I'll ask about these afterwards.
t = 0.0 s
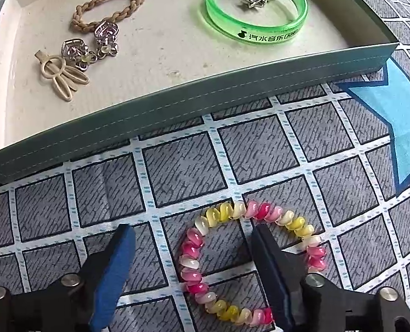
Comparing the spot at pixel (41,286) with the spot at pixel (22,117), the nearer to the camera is the spot at pixel (41,286).
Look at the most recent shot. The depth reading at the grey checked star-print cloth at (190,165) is 13.6 centimeters.
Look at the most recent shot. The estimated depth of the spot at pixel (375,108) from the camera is 15.4 centimeters.
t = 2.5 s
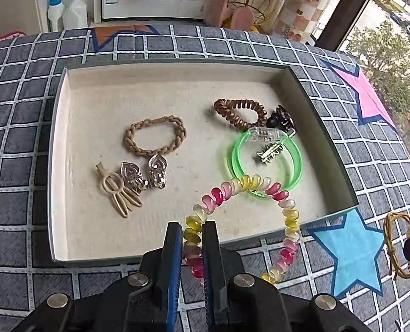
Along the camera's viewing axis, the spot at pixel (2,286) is 15.7 centimeters out.
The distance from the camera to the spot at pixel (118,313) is 6.3 centimeters.
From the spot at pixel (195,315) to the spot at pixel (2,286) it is 17.1 centimeters.
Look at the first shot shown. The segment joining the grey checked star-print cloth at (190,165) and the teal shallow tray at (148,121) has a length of 3.2 centimeters.
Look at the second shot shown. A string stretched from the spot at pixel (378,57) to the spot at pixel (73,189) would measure 147.5 centimeters.
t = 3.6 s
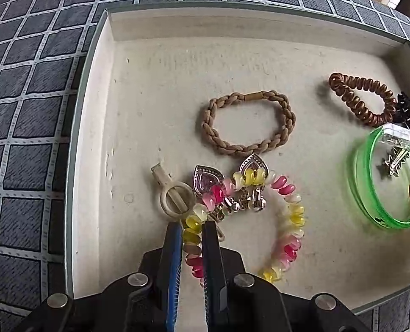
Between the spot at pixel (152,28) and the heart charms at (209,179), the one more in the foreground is the heart charms at (209,179).
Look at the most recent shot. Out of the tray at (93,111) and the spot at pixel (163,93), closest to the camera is the tray at (93,111).
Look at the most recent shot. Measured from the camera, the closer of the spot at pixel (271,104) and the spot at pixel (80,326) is the spot at pixel (80,326).
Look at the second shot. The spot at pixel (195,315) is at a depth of 19.0 centimeters.
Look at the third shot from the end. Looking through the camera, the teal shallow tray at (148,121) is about 12.9 centimeters away.
